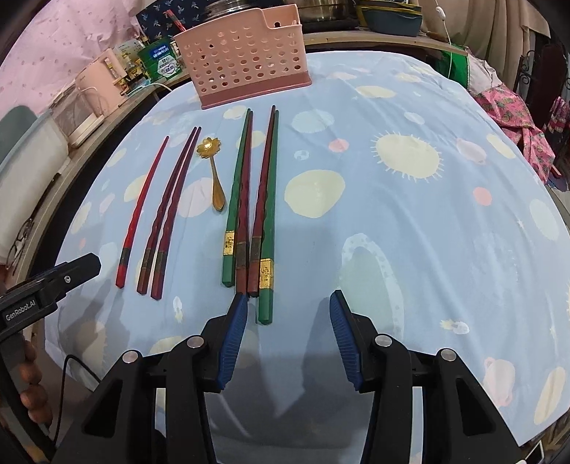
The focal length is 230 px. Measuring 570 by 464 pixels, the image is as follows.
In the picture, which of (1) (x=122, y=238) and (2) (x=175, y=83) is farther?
(2) (x=175, y=83)

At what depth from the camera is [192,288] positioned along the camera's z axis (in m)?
0.145

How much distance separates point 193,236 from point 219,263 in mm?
38

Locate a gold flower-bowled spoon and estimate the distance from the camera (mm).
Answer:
(213,171), 213 mm

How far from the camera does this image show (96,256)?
0.438ft

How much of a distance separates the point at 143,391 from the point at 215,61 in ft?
1.227

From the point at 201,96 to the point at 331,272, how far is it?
34.2 centimetres

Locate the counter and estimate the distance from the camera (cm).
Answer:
[415,223], 13.6 cm

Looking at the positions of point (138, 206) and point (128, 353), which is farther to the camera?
point (138, 206)

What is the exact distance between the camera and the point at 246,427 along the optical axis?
0.089 meters

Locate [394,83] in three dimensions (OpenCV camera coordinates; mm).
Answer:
(163, -225, 259)

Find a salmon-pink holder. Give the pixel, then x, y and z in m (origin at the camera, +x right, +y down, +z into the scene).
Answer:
[247,64], at (-0.056, -0.246, 0.265)

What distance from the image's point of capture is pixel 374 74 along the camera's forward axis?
0.952 ft

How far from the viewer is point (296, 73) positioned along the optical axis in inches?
11.22

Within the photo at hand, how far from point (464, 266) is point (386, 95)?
0.235 meters

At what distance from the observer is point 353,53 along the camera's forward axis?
0.396m

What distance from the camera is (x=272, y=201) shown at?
0.168 meters

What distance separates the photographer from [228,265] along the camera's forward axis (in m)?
0.144

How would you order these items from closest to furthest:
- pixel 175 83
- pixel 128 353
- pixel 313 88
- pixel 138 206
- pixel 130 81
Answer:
1. pixel 128 353
2. pixel 138 206
3. pixel 313 88
4. pixel 175 83
5. pixel 130 81

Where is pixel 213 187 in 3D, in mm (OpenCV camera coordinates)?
(-64, -40, 195)
